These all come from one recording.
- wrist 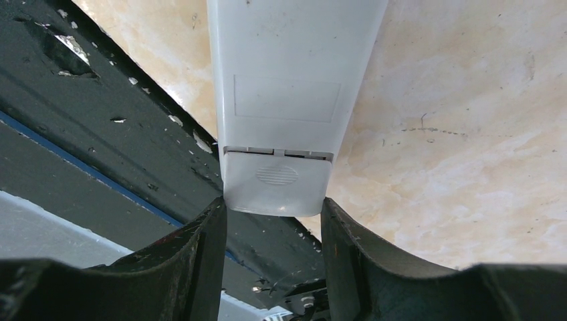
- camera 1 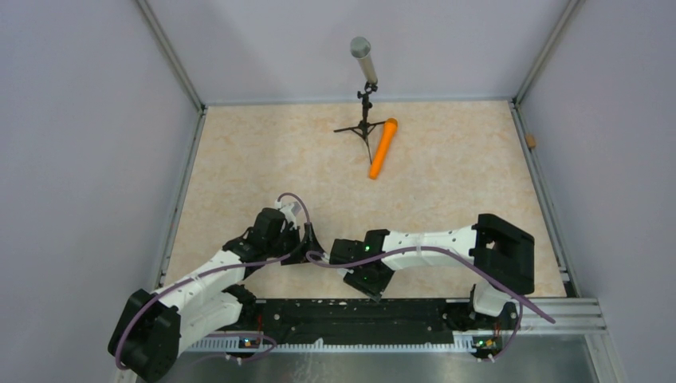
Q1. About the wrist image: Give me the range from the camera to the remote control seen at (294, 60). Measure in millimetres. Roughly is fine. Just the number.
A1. 95

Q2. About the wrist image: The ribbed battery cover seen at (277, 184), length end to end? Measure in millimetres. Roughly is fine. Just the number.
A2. 47

